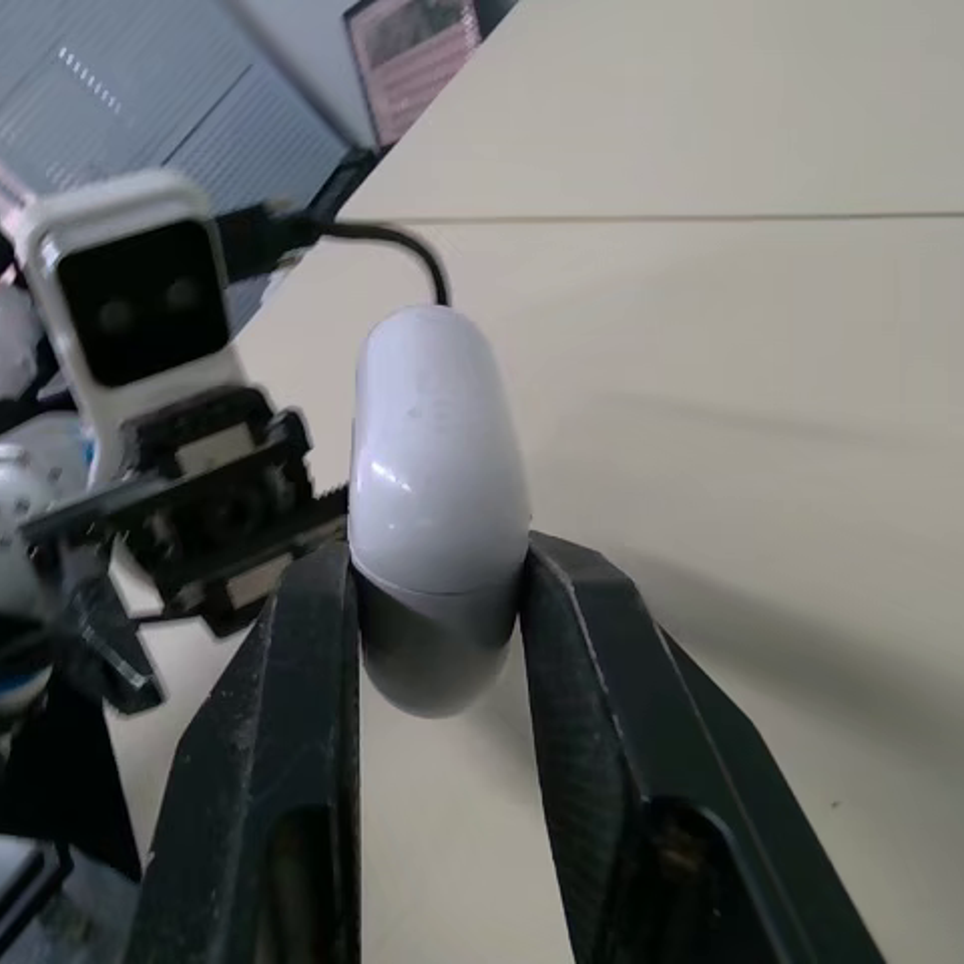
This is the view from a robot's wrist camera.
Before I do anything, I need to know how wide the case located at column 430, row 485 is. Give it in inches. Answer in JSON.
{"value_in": 0.8}
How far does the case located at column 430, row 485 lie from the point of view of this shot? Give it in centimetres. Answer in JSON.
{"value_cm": 8.3}
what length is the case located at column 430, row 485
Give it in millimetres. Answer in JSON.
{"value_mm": 55}
